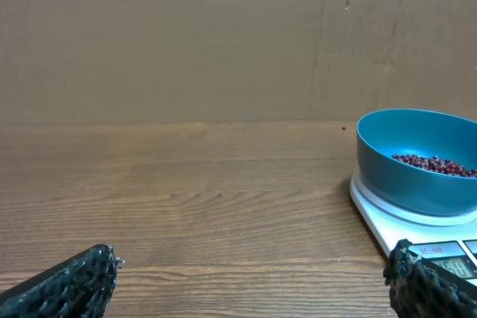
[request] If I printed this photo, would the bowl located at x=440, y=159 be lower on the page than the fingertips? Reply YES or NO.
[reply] NO.
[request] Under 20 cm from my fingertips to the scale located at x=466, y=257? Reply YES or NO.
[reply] NO.
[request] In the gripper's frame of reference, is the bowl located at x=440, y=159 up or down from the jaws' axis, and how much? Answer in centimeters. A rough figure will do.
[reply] down by 9
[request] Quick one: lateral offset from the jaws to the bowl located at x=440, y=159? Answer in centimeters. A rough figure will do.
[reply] right by 24
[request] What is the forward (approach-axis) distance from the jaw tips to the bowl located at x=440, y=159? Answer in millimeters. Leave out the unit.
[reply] 269
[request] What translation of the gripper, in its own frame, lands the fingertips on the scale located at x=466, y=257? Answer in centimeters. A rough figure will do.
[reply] right by 21, down by 14, forward by 14
